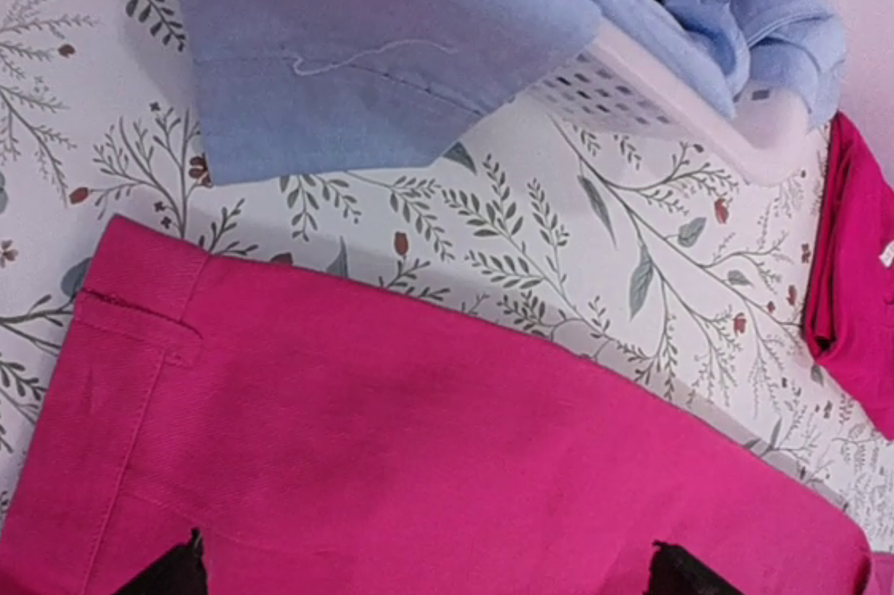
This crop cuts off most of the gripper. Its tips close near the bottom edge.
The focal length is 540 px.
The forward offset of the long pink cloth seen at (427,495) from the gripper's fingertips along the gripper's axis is 0.098 m.
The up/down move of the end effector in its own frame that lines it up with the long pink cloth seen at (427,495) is 0.075 m down.
